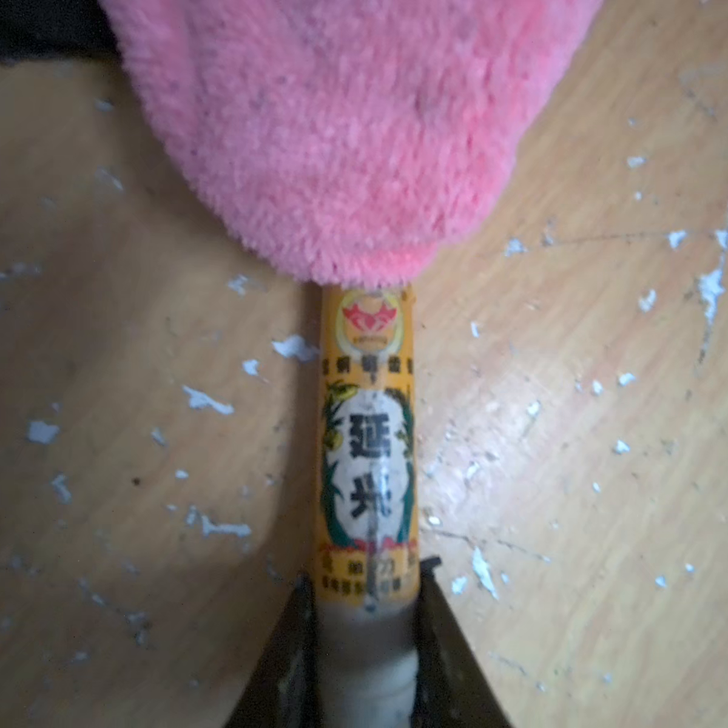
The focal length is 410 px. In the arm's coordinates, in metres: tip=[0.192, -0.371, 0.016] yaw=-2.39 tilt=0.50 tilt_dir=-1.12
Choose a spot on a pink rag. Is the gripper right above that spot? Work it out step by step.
Pink rag: at (338, 119)
Spot straight below the gripper: (359, 599)
Error right in the image ~ -0.006 m
Error up in the image ~ 0.092 m
Image right, in the arm's axes = (cos(yaw), sin(yaw)) = (cos(-2.39), sin(-2.39)) = (-0.731, -0.683)
Image up, in the arm's axes = (-sin(yaw), cos(yaw)) = (0.683, -0.731)
Move = error right * image right + error up * image up = -0.006 * (-0.731, -0.683) + 0.092 * (0.683, -0.731) = (0.067, -0.063) m
Target = tip + move = (0.192, -0.371) + (0.067, -0.063) = (0.259, -0.434) m
Length of the move = sqrt(0.067**2 + (-0.063)**2) = 0.092 m
Lined up (within 0.02 m)? 0.092 >= 0.02, so no
